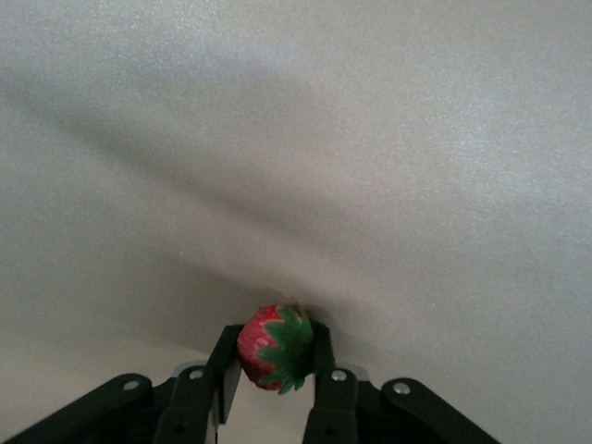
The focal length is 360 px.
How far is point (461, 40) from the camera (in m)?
0.12
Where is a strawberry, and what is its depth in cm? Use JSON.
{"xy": [274, 342], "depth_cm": 13.4}
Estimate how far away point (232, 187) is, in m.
0.14
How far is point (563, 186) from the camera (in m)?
0.13
